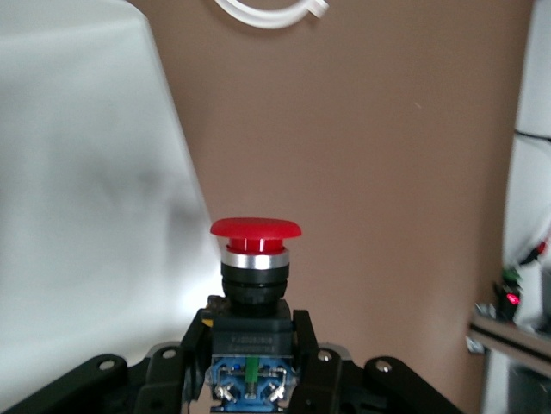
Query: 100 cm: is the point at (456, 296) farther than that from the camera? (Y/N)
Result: N
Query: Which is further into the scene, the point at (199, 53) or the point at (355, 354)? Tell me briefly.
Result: the point at (355, 354)
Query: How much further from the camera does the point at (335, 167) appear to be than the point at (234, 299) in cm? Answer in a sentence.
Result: The point at (335, 167) sits 31.7 cm further back.
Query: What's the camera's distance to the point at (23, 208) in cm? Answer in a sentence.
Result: It's about 23.5 cm away.
